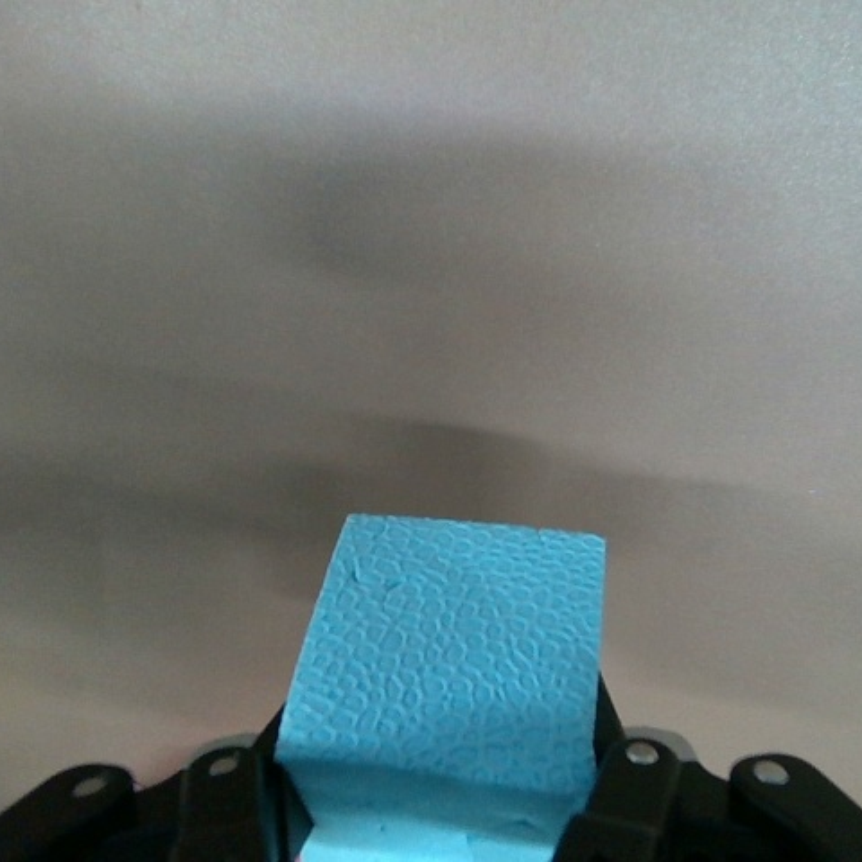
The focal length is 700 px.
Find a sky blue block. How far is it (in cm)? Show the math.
Location: (437, 726)
Edge pixels: (291, 686), (594, 701)
Span in pixels = √((594 - 291)² + (701 - 686)²) = 303 px
Actual span ≈ 5.4 cm
Distance from the camera = focal length · actual span / span in pixels = 700 · 5.4 / 303 = 12.5 cm
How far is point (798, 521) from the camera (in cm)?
22.0
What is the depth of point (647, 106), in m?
0.183
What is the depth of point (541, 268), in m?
0.204
